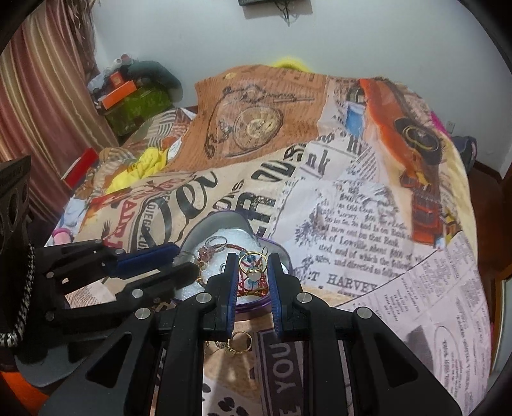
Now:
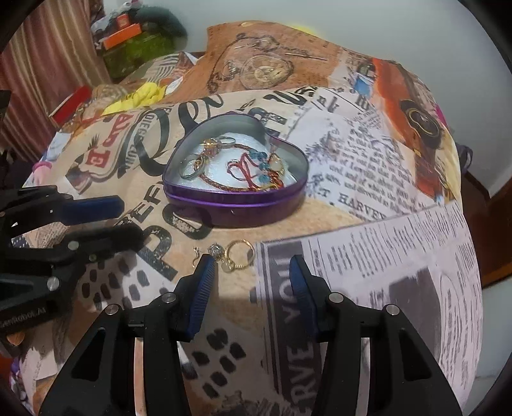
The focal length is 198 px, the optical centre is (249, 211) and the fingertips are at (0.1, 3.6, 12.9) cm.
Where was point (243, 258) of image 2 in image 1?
[243, 346]
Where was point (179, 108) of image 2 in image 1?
[177, 194]
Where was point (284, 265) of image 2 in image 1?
[277, 348]
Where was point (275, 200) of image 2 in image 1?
[262, 304]
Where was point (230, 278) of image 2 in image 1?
[234, 361]
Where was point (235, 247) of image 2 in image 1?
[236, 337]
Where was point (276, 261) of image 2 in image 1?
[270, 346]
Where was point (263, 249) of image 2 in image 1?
[259, 337]
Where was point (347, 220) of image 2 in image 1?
[335, 300]
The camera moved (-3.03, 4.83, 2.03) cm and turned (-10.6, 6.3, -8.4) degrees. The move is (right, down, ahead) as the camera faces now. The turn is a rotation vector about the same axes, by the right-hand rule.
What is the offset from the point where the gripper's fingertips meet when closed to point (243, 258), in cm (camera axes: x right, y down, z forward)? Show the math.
In image 1: (243, 346)
Lens distortion: too large to triangulate
Depth ~ 12.8 cm
Right of the camera = (x - centre x) * depth / focal length = (243 - 249) * 12.8 / 198 = -0.4 cm
Down from the camera = (y - centre y) * depth / focal length = (258 - 211) * 12.8 / 198 = 3.0 cm
Offset = (right, down, depth) - fingertips = (-0.4, 3.0, 12.8) - (0.1, 3.6, 12.9) = (-0.5, -0.6, -0.1) cm
Is that point where the fingertips would close? yes
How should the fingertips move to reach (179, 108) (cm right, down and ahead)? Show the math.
In image 1: (177, 194)
Lens distortion: too large to triangulate
Depth ~ 22.5 cm
Right of the camera ~ -9.2 cm
Down from the camera ~ -13.6 cm
Offset = (right, down, depth) - fingertips = (-9.2, -13.6, 22.5) - (0.1, 3.6, 12.9) = (-9.3, -17.2, 9.6) cm
Is that point where the fingertips would close? no
